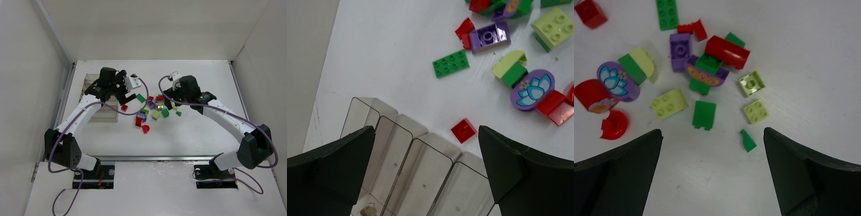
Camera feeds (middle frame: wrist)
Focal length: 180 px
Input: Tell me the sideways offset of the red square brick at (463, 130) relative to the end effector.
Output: right: 61 mm
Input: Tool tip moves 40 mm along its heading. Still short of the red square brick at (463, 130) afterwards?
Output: yes
